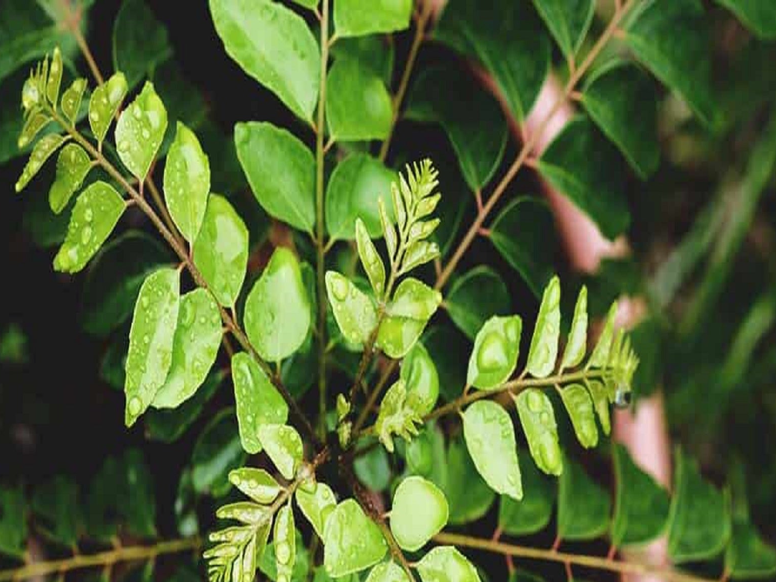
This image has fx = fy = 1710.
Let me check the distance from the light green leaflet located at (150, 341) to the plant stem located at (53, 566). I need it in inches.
3.8 inches

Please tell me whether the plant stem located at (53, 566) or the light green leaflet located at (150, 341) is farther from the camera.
the plant stem

